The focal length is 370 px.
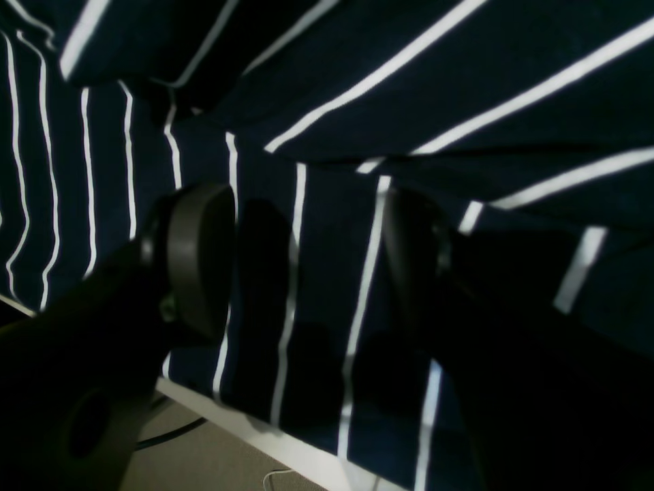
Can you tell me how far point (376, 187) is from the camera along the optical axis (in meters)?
0.101

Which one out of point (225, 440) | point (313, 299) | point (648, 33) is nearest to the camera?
point (648, 33)

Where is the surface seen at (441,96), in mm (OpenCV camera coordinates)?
(28, -37, 94)

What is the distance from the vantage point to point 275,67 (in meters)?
0.104

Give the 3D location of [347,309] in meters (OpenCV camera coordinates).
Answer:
(0.006, 0.019, 0.111)

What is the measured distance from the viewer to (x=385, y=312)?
107 millimetres

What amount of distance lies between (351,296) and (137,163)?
0.092 m

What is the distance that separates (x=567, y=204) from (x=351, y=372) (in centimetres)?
7.3

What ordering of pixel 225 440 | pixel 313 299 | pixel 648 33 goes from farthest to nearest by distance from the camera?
pixel 225 440 > pixel 313 299 > pixel 648 33

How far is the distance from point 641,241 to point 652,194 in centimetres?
1.0

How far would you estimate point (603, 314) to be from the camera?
0.088 m

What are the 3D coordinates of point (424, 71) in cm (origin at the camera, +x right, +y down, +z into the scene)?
(2.4, -4.3, 9.4)

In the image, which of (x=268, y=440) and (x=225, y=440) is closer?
(x=268, y=440)

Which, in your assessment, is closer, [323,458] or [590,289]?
[590,289]

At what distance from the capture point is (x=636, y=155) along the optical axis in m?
0.082

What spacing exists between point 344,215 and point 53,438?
79mm

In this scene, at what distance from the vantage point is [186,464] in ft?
4.145

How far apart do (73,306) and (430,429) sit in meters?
0.097

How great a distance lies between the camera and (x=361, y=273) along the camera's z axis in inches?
4.21

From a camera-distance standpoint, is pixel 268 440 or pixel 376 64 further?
pixel 268 440

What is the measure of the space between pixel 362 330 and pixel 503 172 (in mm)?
56

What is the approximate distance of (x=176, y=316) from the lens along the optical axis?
0.085 m

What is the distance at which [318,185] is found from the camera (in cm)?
10.6
